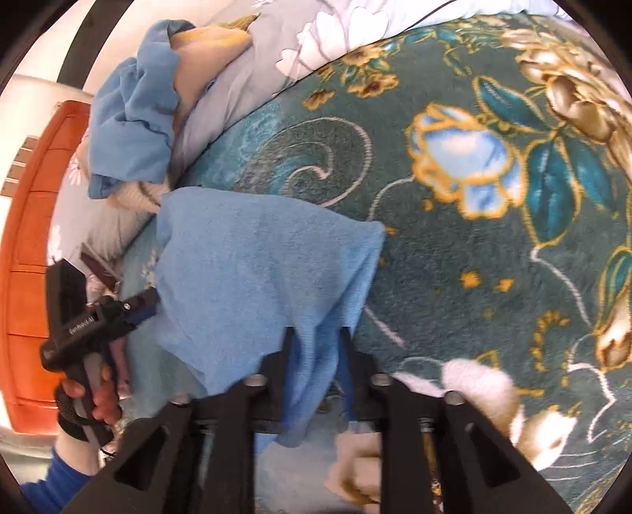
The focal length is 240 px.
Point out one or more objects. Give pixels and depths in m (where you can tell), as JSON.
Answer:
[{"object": "dark teal blanket", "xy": [454, 237], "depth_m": 0.121}, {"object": "garment", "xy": [253, 277]}, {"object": "orange wooden headboard", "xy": [32, 237]}]

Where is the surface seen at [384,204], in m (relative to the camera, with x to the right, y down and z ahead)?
(0.044, -0.043, 0.147)

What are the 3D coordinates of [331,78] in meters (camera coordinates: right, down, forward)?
(0.015, -0.189, 0.182)

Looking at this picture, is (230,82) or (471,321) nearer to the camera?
(471,321)

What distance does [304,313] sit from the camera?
0.14 meters

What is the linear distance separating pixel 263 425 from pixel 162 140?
0.941 feet

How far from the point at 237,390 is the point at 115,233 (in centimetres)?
55.4

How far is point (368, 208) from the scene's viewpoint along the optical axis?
0.499 feet

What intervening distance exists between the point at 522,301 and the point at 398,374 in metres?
0.08

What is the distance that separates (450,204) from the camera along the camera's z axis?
124mm

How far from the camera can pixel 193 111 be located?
0.23 metres

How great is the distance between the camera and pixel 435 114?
0.13 meters

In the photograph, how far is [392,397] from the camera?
0.224 ft

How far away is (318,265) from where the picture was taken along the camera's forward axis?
139mm

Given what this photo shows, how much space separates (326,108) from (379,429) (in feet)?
0.75

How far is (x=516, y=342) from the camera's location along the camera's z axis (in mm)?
94

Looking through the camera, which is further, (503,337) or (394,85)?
(394,85)

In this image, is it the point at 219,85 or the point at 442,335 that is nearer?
the point at 442,335
